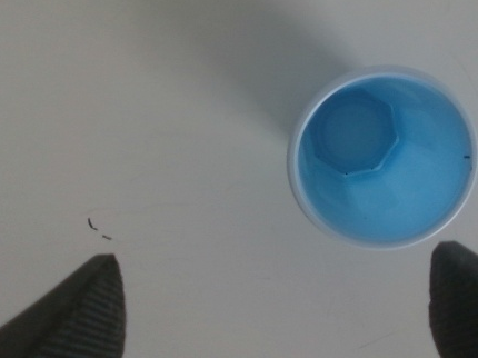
How far left/right must the TCP travel to sit in line with the cup at column 381, row 156? Give it in cm.
right by 5.7
What's the distance to the cup at column 381, row 156 from the camera position? Give it in cm.
26.2
